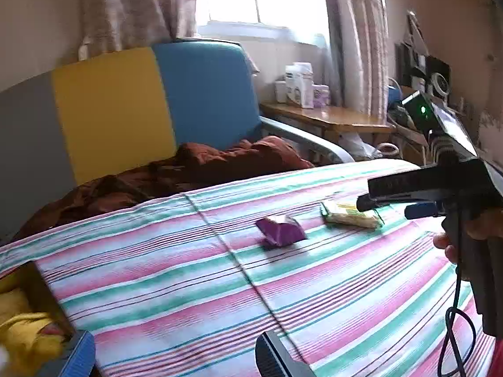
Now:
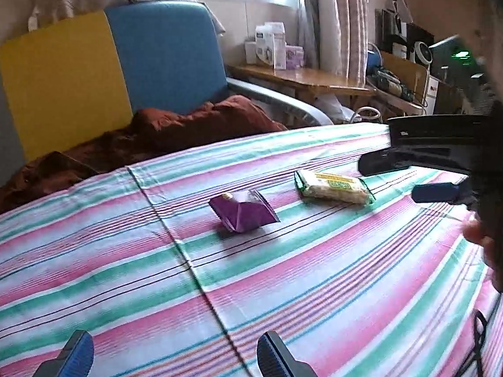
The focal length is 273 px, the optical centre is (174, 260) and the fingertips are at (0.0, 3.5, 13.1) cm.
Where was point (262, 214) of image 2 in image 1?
[296, 233]
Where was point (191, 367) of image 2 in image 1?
[247, 334]
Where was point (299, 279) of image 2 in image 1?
[324, 280]
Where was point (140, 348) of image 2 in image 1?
[209, 321]
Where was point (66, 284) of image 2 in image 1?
[143, 277]
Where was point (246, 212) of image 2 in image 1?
[284, 231]
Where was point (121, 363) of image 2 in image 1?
[194, 332]
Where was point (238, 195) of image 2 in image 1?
[277, 218]
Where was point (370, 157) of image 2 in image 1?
[363, 199]
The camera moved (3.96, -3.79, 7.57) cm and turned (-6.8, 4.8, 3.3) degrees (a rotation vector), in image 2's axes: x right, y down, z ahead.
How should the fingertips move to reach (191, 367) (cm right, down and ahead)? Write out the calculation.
Match in image 1: (247, 334)
Lens distortion: small
Without the rotation = (247, 334) rotated by (6.8, -4.8, -3.3) degrees = (225, 296)
Disparity in y = 296 − 367 = -71 px
Pixels from centre = 296 − 260 = 36 px
Depth = (focal length × move down − pixels from centre × move ahead) ÷ disparity = (273 × (-3.79) − 36 × 7.57) ÷ (-71) = (-1034.67 − 272.52) ÷ (-71) = -1307.19 ÷ (-71) = 18.4 cm
Right of the camera ≈ 1.3 cm
Down from the camera ≈ 7.5 cm
Offset = (right, down, depth) − fingertips = (1.3, 7.5, 18.4) − (0.0, 3.5, 13.1) = (1.3, 4.0, 5.3) cm
Between the fingers? no
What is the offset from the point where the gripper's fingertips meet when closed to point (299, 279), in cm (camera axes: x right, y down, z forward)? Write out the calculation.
Match in image 1: (324, 280)
Lens distortion: significant, but it mostly cancels in the depth
Without the rotation = (324, 280) rotated by (6.8, -4.8, -3.3) degrees = (295, 240)
Disparity in y = 240 − 279 = -39 px
Pixels from centre = 240 − 260 = -20 px
Depth = (focal length × move down − pixels from centre × move ahead) ÷ disparity = (273 × (-3.79) − (-20) × 7.57) ÷ (-39) = (-1034.67 − (-151.4)) ÷ (-39) = -883.27 ÷ (-39) = 22.6 cm
Right of the camera ≈ 11.2 cm
Down from the camera ≈ 1.7 cm
Offset = (right, down, depth) − fingertips = (11.2, 1.7, 22.6) − (0.0, 3.5, 13.1) = (11.2, -1.8, 9.5) cm
Between the fingers? no
